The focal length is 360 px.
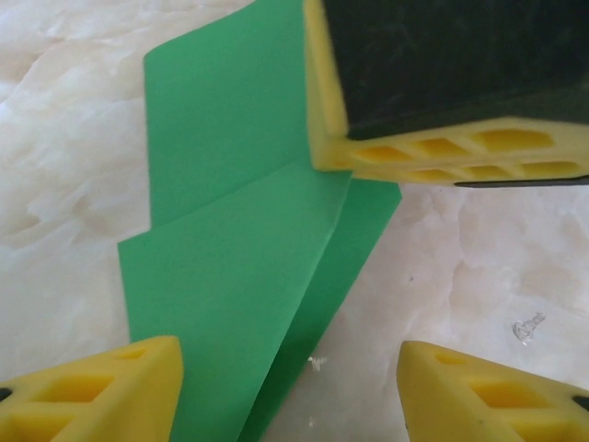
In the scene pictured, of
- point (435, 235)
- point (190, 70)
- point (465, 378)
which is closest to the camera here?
point (465, 378)

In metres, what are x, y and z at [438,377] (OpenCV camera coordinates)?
(0.030, 0.030, 0.071)

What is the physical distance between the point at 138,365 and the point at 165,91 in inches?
4.93

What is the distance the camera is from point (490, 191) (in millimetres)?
148

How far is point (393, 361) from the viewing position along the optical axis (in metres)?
0.119

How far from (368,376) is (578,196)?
0.117m

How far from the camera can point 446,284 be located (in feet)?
0.429

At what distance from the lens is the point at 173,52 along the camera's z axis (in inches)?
6.66

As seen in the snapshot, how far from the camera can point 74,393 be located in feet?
0.234

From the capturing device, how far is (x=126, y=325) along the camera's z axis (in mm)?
120

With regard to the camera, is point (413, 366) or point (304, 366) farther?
point (304, 366)

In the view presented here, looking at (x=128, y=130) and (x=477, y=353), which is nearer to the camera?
(x=477, y=353)

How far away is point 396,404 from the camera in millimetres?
113

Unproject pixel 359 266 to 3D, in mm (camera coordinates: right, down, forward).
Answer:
(26, 15, 132)

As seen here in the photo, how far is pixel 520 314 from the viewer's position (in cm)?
12.7

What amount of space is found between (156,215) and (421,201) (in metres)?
0.103

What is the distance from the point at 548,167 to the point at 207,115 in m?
0.127
